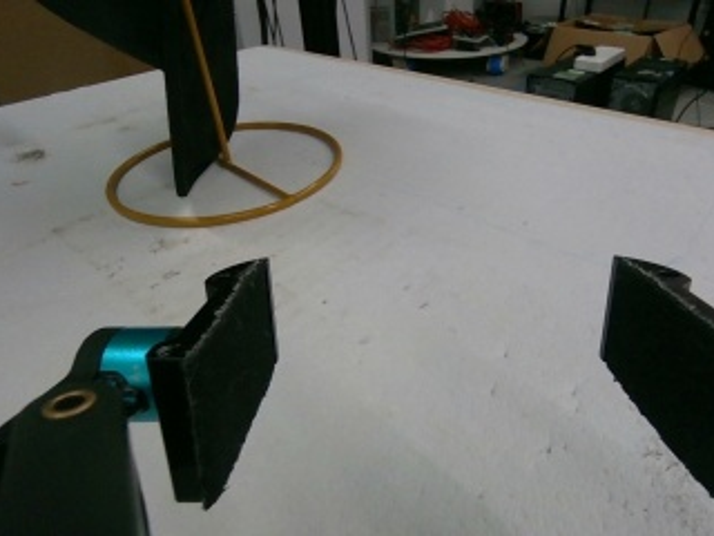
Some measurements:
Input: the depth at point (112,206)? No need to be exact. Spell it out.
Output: Thirty-one centimetres
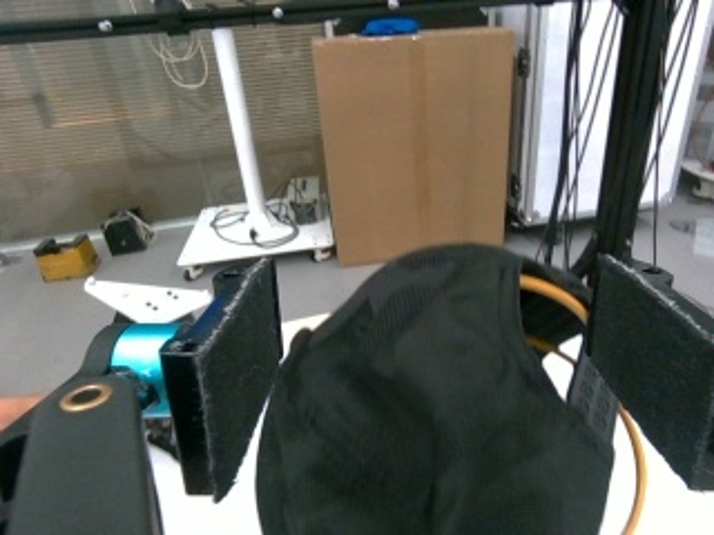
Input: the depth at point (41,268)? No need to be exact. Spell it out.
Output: Two hundred twenty-three centimetres
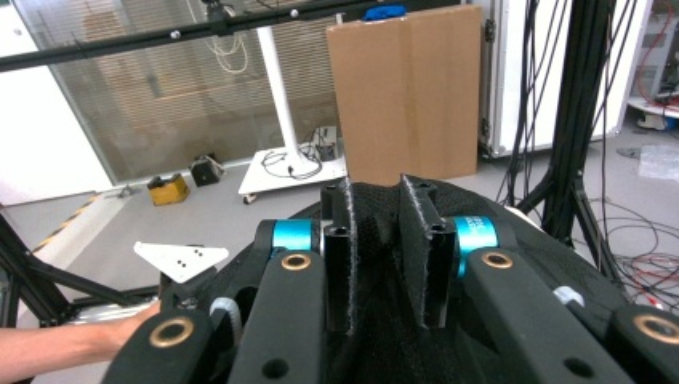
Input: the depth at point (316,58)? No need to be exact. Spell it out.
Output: Two hundred thirty centimetres
